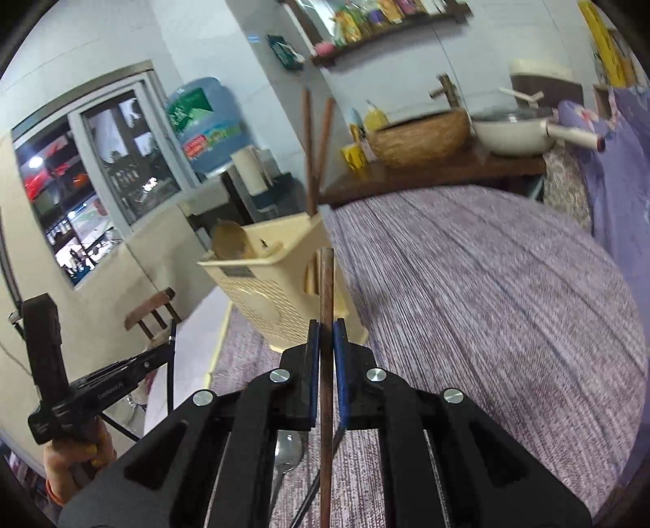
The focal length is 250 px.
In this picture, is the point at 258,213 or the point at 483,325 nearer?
the point at 483,325

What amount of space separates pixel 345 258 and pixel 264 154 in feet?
2.33

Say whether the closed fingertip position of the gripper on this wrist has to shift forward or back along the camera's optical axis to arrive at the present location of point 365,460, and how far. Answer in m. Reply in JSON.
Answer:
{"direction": "forward", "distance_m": 0.030}

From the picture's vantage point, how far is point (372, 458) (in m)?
0.16

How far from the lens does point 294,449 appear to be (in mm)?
180

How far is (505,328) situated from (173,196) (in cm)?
123.4

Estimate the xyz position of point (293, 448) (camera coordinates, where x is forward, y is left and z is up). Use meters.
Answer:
(0.180, 0.028, -0.169)

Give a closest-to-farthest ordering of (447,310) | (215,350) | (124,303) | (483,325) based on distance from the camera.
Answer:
(483,325), (447,310), (215,350), (124,303)

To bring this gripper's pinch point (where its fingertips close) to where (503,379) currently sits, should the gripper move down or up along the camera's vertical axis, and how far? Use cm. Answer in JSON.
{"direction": "down", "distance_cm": 6.6}

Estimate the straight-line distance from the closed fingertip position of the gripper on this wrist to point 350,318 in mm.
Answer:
128

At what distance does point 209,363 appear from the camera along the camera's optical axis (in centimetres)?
34.9

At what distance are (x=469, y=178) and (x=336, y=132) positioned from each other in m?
0.68

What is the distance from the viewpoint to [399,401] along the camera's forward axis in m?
0.06

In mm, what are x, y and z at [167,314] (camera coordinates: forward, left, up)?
(825, 613, -200)

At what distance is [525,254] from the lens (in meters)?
0.26

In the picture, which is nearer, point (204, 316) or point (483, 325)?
point (483, 325)

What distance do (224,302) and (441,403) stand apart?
50.4cm

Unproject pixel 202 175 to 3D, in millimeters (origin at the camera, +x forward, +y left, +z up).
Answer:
(1056, 589, 422)

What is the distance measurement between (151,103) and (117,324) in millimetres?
1014

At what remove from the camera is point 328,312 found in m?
0.12

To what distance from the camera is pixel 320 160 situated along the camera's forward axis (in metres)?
0.20

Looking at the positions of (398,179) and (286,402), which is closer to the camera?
(286,402)

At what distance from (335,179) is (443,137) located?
1.683 ft

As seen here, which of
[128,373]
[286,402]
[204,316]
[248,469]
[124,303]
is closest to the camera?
[248,469]

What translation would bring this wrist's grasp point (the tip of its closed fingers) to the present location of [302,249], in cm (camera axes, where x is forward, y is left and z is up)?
(6.4, 1.8, 4.7)

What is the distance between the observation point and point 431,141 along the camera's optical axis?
0.62m

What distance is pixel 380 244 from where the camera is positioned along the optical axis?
43.0 centimetres
